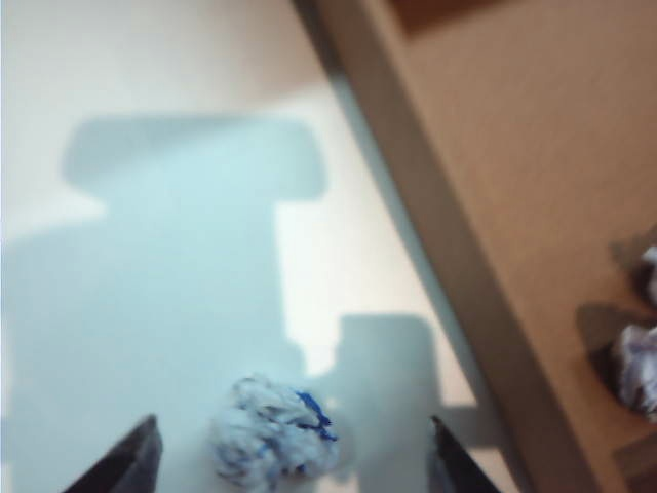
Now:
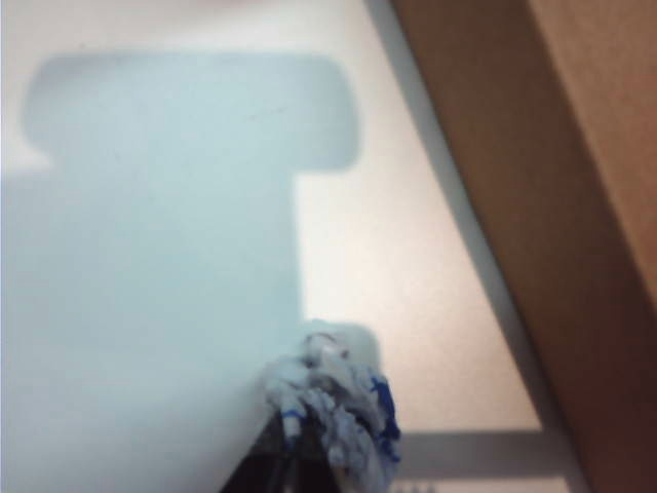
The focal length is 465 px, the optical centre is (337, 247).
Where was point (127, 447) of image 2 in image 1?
hidden
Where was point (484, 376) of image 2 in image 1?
[428, 363]
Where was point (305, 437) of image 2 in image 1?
on the gripper
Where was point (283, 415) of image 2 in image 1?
on the gripper
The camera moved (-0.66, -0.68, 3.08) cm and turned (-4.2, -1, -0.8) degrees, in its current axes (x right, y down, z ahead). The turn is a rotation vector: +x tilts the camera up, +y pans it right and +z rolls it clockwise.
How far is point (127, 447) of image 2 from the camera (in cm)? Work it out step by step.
Match in image 1: hidden, so can't triangulate
Depth by eye ≈ 12.4 cm
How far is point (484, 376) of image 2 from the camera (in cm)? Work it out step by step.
Match in image 1: (428, 363)
Lens distortion: small
Without the rotation = (428, 363) rotated by (4.2, 1, 0.8) degrees = (434, 329)
Shift in x = 434 - 484 = -50 px
Pixels from centre = 434 - 337 = 97 px
Depth = (focal length · move right - pixels from centre · move ahead) / shift = (465 · (-0.66) - 97 · 3.08) / (-50) = (-306.9 - 298.76) / (-50) = -605.66 / (-50) = 12.1 cm
